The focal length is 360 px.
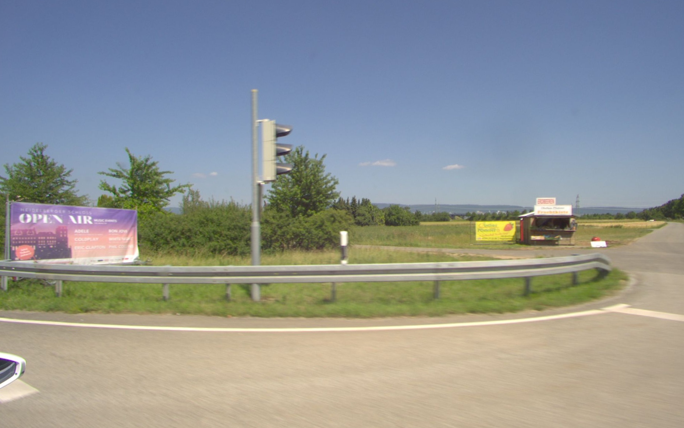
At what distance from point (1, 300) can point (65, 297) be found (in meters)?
1.15

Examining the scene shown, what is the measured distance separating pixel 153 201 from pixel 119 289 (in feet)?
47.8

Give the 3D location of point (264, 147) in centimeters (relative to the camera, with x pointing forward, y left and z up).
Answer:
(701, 149, 122)

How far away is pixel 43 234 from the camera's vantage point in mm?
9538

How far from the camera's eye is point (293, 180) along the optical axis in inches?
822

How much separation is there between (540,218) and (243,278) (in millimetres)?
25897

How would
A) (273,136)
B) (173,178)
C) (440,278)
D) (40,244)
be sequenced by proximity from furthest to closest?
1. (173,178)
2. (40,244)
3. (273,136)
4. (440,278)

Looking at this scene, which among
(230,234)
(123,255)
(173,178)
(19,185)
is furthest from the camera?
(19,185)

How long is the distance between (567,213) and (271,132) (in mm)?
26687

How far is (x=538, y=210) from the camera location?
27.1 m

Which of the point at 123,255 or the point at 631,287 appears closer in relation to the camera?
the point at 631,287

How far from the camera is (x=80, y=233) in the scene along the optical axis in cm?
1091

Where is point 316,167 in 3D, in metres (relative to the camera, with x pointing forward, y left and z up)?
(21.79, 1.56, 2.72)

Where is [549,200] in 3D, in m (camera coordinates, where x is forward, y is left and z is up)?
(26.88, -15.53, 0.93)

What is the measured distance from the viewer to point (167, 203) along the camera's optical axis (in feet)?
68.7

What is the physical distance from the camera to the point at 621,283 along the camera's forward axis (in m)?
8.39

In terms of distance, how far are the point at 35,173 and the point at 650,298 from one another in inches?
1250

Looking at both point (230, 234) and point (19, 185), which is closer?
point (230, 234)

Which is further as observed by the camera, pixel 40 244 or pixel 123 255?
pixel 123 255

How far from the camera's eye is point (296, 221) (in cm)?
2072

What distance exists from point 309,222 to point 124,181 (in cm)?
1204

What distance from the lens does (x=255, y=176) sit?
7.11 meters

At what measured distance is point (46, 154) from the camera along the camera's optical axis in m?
25.2
